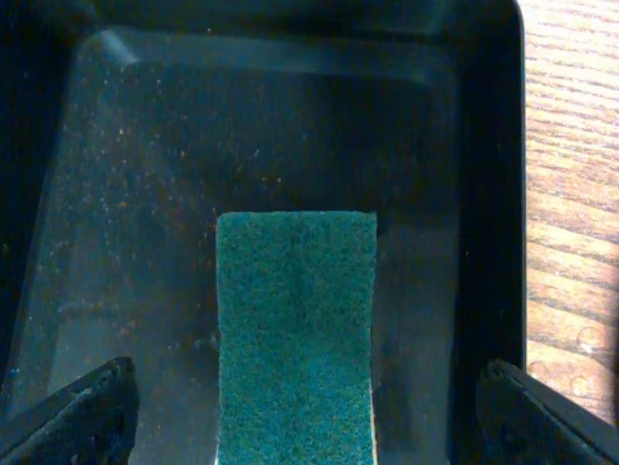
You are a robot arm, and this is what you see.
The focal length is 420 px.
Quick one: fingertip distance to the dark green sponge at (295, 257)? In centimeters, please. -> The gap is 5.4 cm.
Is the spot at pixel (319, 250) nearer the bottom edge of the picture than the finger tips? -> No.
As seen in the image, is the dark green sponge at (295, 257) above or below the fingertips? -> The dark green sponge at (295, 257) appears above the fingertips in the image.
